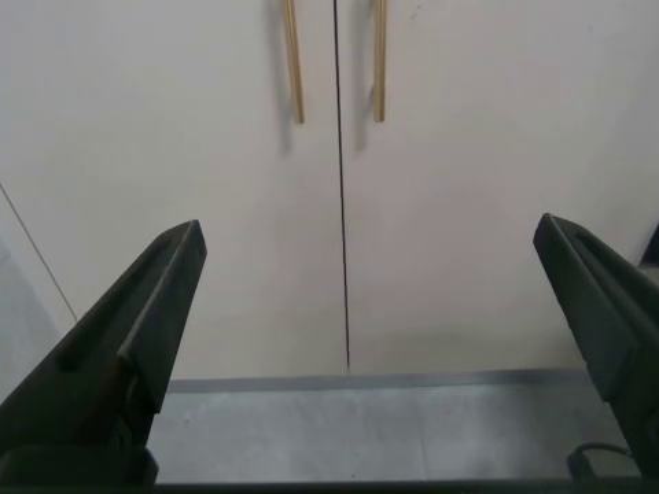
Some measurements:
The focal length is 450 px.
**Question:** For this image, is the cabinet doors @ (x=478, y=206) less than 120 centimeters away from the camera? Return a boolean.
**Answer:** True

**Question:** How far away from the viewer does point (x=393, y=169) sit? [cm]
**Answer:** 51.0 centimeters

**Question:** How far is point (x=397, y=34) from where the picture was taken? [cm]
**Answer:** 41.9 centimeters

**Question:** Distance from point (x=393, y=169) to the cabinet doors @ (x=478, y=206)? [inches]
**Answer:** 4.8 inches

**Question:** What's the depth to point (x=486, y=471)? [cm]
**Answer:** 73.0 centimeters

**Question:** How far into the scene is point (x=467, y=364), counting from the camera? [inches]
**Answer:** 29.5 inches

